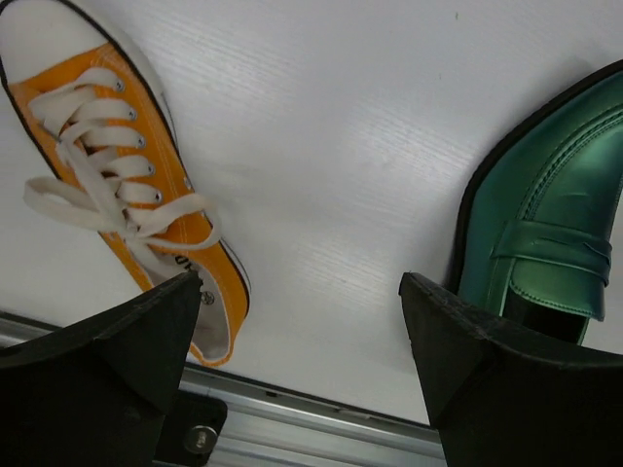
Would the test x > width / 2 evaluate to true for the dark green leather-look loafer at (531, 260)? yes
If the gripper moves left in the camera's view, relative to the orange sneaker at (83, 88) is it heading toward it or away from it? toward it
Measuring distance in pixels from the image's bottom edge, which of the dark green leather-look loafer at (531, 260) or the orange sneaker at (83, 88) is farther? the orange sneaker
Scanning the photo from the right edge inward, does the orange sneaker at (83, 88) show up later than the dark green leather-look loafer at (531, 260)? yes
